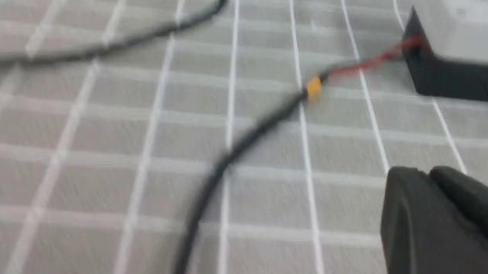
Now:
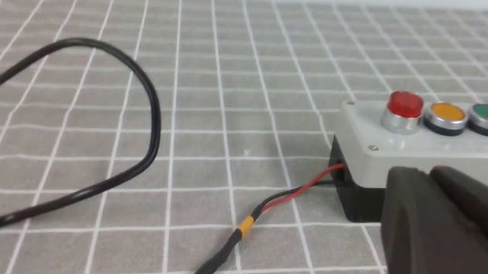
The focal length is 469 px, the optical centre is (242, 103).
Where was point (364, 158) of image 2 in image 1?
[450, 24]
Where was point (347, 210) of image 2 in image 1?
[418, 86]
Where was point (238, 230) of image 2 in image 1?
[303, 88]
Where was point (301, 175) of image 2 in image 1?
[370, 48]
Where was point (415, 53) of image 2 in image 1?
out of view
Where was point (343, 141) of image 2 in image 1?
[422, 12]
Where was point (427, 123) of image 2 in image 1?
out of view
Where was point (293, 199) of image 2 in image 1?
[360, 71]
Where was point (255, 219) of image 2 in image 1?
[321, 81]
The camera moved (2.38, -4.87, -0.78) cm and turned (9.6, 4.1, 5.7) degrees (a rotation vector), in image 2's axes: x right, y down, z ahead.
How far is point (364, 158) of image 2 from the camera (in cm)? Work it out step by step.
Match in image 1: (450, 24)
Lens distortion: small
With the camera's turn undone = (450, 24) rotated by (-9.6, -4.1, -5.7) degrees = (403, 87)
Disparity in y = 87 − 158 = -71 px
Pixels from centre = 87 − 103 = -16 px
Depth = (focal length × move down − pixels from centre × move ahead) / disparity = (469 × (-4.87) − (-16) × (-0.78)) / (-71) = (-2284.03 − 12.48) / (-71) = -2296.51 / (-71) = 32.3 cm
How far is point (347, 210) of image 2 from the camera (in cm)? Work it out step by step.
Match in image 1: (418, 86)
Lens distortion: small
With the camera's turn undone = (418, 86) rotated by (-9.6, -4.1, -5.7) degrees = (383, 149)
Disparity in y = 149 − 210 = -61 px
Pixels from centre = 149 − 103 = 46 px
Depth = (focal length × move down − pixels from centre × move ahead) / disparity = (469 × (-4.87) − 46 × (-0.78)) / (-61) = (-2284.03 − (-35.88)) / (-61) = -2248.15 / (-61) = 36.9 cm
